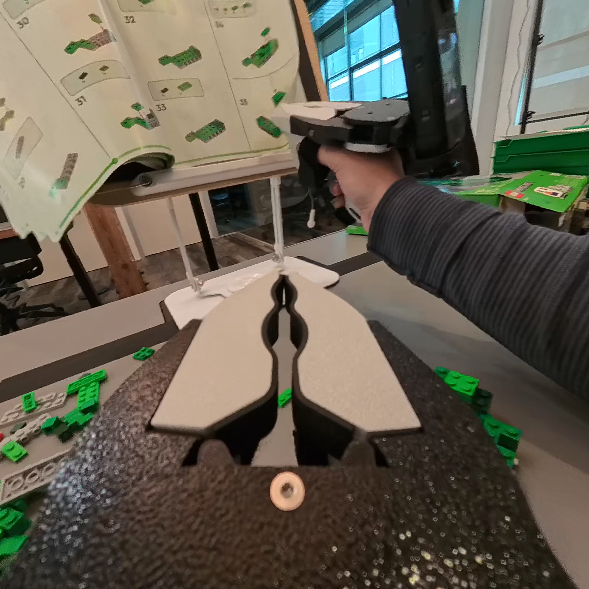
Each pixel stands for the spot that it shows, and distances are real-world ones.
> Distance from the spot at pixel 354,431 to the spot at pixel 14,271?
They're about 247.0 cm apart.
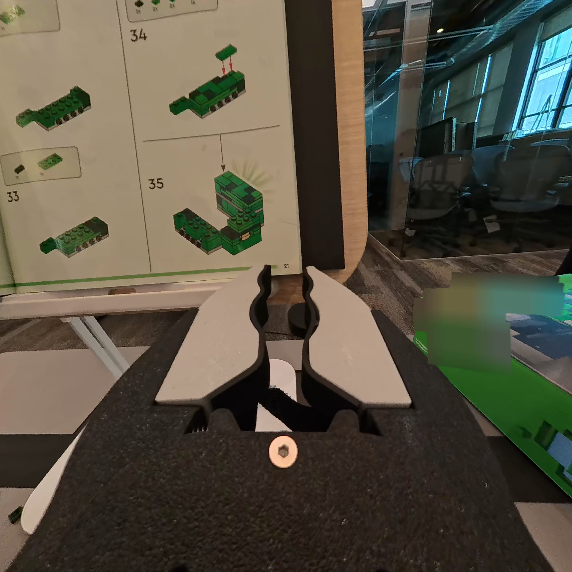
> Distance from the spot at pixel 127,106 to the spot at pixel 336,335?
They're about 18.0 cm apart.
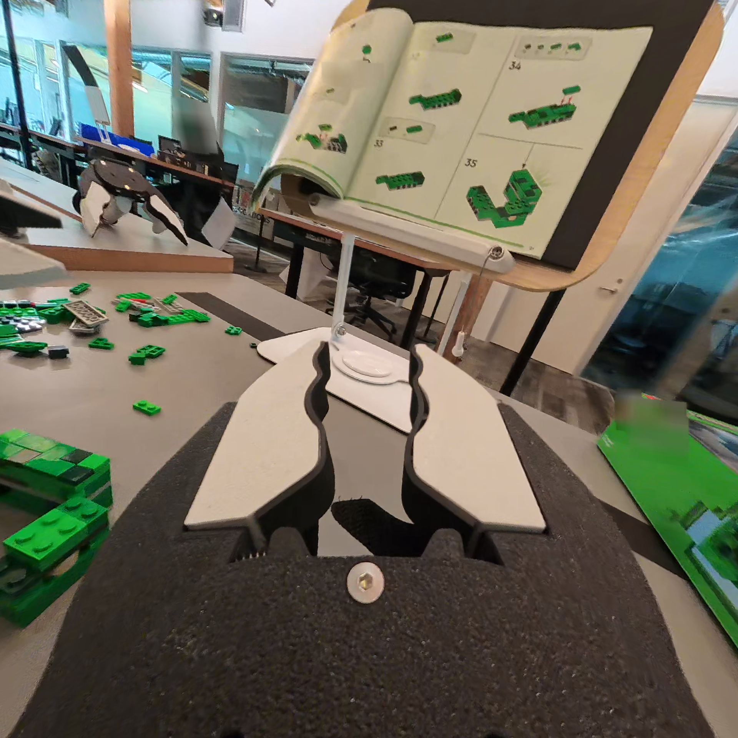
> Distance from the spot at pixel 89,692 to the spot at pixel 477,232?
They're about 30.4 cm apart.
